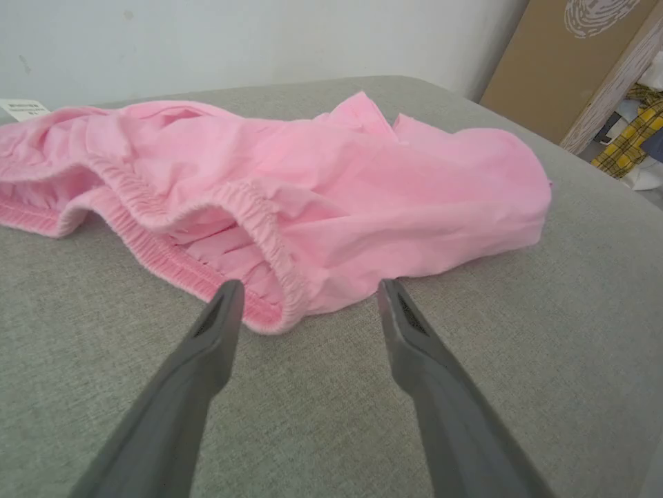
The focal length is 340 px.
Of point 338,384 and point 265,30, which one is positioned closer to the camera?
point 338,384

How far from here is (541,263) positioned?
25.0 centimetres

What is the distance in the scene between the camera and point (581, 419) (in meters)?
0.177

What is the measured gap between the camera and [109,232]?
0.586 feet

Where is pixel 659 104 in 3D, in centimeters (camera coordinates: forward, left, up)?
(91.6, -90.7, 40.1)

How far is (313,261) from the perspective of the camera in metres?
0.160

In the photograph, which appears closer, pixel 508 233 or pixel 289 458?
pixel 289 458

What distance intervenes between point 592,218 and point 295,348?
311mm

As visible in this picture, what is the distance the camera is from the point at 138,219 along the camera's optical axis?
143 millimetres

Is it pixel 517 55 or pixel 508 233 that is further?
pixel 517 55

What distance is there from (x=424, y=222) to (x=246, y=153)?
0.105 m

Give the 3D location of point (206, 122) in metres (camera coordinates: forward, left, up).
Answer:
(0.197, 0.074, 0.074)

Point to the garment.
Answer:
(312,180)

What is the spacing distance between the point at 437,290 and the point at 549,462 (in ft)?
0.310

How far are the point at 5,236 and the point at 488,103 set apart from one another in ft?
3.505

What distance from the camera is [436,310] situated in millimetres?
194

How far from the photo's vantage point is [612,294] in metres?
0.251

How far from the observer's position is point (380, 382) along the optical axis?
161mm
